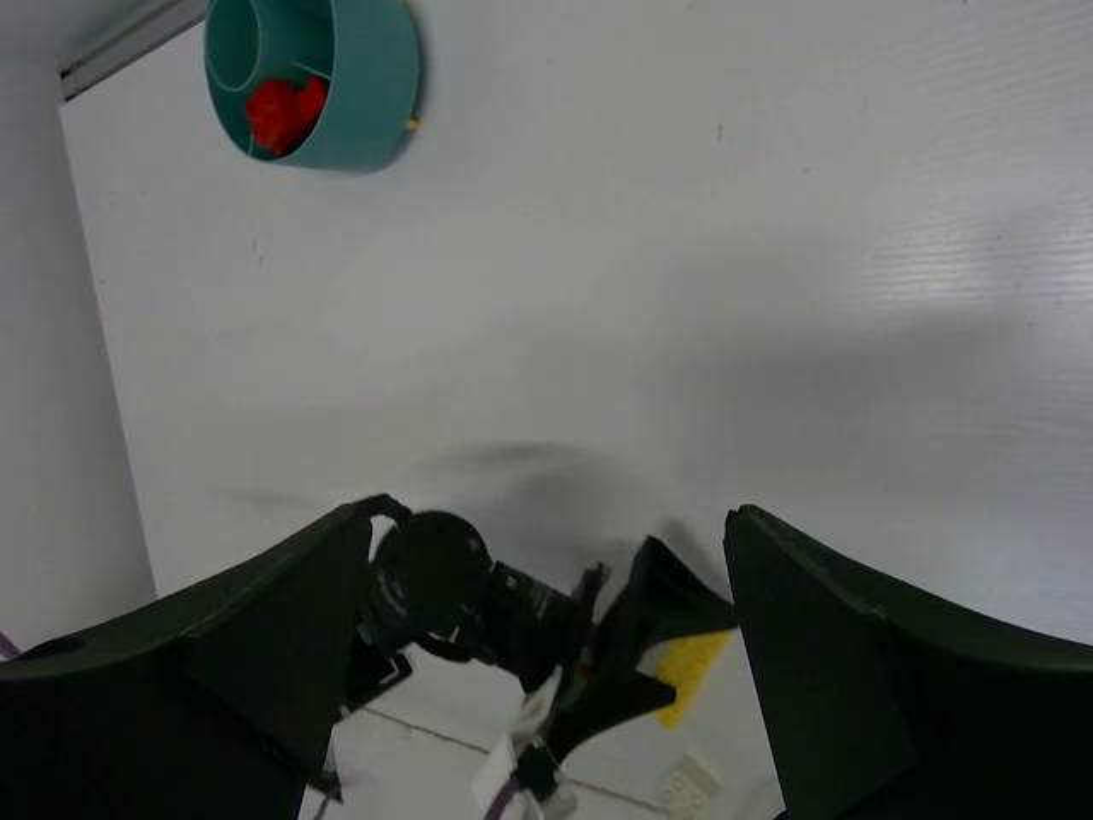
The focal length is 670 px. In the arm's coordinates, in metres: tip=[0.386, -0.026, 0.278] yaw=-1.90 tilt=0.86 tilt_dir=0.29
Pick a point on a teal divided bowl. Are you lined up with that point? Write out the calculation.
Teal divided bowl: at (373, 67)
Where the gripper would land, going straight down: (830, 375)
Offset right in the picture ≈ -0.292 m
Offset up in the picture ≈ 0.197 m
Picture right, in the arm's axes = (cos(yaw), sin(yaw)) = (cos(-1.90), sin(-1.90)) = (-0.323, -0.946)
Picture up, in the arm's axes = (-sin(yaw), cos(yaw)) = (0.946, -0.323)
Move = offset right × picture right + offset up × picture up = -0.292 × (-0.323, -0.946) + 0.197 × (0.946, -0.323) = (0.281, 0.213) m
Target = tip + move = (0.386, -0.026) + (0.281, 0.213) = (0.667, 0.187) m
Distance to move = √(0.281² + 0.213²) = 0.353 m
Lined up (within 0.02 m)? 0.353 ≥ 0.02, so no
